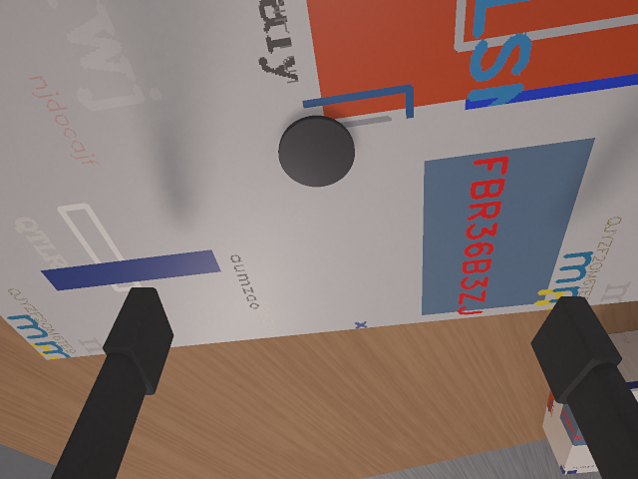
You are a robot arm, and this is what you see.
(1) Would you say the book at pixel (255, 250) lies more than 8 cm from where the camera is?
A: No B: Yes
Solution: B
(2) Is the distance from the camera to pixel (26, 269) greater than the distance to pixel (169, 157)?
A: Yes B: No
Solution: A
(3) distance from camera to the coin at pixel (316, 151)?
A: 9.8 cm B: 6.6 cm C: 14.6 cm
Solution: A
